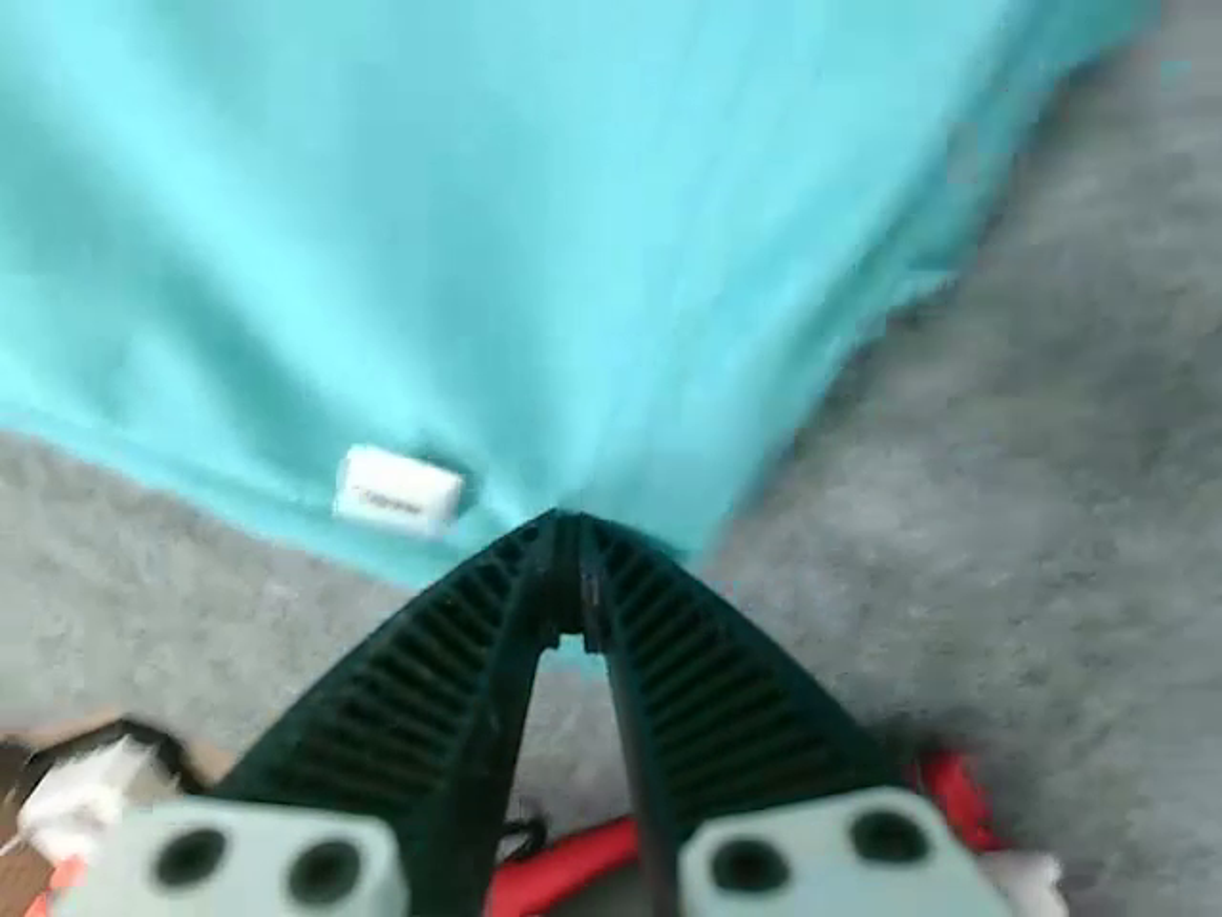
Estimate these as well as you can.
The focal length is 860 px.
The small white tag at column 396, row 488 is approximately 0.026 m in width.
